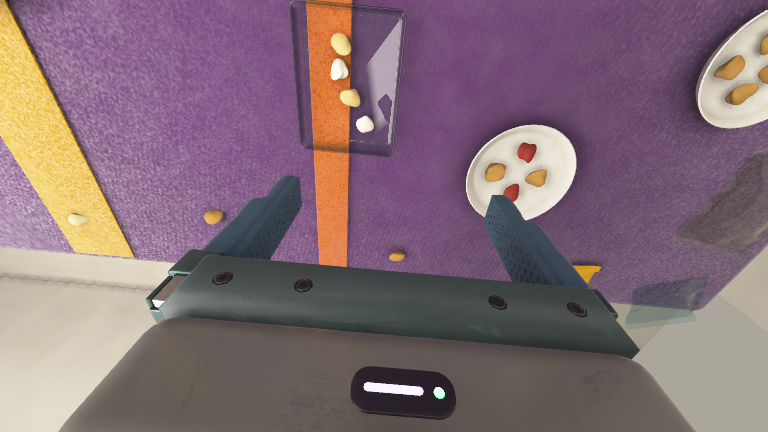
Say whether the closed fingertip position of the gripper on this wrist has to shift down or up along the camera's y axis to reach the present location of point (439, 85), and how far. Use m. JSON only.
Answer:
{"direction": "up", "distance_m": 0.182}

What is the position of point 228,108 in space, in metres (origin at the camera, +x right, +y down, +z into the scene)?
(-0.245, -0.169, 0.432)

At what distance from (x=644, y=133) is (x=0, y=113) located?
103.0cm

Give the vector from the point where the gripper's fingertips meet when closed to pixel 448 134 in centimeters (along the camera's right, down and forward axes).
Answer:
(9.7, -12.1, 27.6)

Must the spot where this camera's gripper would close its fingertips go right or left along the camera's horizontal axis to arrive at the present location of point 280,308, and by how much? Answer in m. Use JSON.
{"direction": "left", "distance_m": 0.030}

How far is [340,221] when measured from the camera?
0.528 meters

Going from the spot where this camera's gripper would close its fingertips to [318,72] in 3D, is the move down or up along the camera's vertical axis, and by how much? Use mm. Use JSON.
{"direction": "up", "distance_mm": 198}

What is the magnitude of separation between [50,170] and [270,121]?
0.431 meters

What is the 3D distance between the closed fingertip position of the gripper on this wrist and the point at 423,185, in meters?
0.333

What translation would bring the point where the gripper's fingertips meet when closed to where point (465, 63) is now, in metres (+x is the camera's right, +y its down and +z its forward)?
(0.109, -0.206, 0.224)

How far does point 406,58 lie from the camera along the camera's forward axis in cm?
38.7

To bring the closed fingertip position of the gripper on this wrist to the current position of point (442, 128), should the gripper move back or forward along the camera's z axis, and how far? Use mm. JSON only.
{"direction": "forward", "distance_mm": 271}

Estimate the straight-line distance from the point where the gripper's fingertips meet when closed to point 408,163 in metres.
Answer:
0.316

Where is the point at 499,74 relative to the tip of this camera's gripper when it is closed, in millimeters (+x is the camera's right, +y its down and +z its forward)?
(159, -193, 229)

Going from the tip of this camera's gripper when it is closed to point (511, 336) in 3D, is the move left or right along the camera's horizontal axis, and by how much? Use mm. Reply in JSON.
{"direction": "right", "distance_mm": 23}

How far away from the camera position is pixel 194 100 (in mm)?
428

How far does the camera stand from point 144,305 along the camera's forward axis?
5.425 ft

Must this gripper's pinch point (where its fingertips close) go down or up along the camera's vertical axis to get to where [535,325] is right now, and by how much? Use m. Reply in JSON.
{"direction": "down", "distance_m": 0.036}

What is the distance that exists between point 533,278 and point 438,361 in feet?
0.234

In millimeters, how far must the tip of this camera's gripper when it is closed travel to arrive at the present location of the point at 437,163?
323
